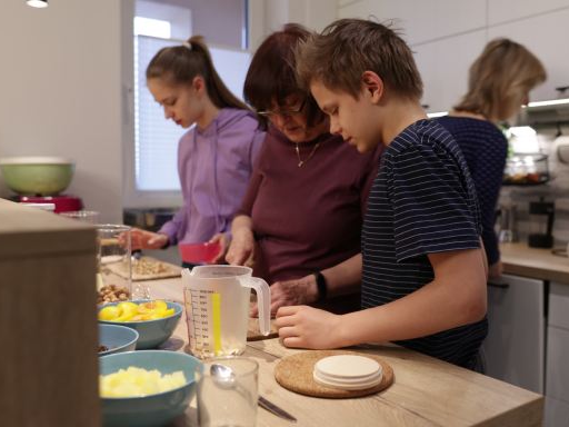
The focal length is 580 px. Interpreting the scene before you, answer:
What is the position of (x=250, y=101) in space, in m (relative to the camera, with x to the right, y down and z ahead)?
(-0.07, -0.25, 1.29)

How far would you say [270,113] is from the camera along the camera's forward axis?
1292 mm

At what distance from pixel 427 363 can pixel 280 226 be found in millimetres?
554

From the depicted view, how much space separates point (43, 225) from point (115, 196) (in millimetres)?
2381

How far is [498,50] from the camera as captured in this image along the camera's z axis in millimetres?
2106

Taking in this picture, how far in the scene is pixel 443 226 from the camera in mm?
826

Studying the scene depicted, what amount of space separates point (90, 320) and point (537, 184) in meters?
2.44

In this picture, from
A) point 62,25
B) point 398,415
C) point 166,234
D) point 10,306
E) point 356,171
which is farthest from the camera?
point 62,25

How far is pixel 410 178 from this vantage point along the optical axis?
869 mm

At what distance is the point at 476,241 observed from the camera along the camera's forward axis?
0.83m

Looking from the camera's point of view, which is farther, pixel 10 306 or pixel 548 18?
pixel 548 18

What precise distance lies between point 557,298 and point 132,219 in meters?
2.10

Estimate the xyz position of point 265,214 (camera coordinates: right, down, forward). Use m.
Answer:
(-0.05, 0.00, 1.39)

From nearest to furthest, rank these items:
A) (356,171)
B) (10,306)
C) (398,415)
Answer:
(10,306) < (398,415) < (356,171)

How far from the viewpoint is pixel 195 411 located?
2.30ft

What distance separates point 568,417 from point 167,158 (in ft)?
8.24

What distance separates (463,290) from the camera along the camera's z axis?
84 centimetres

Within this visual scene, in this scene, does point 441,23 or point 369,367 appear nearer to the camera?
point 369,367

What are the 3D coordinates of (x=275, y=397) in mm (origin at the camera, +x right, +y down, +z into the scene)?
(-12, 233, 741)

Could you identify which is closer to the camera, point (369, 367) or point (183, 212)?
point (369, 367)

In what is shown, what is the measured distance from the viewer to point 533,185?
8.29 ft

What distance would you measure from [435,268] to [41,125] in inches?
84.8

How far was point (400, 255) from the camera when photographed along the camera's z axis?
2.86ft
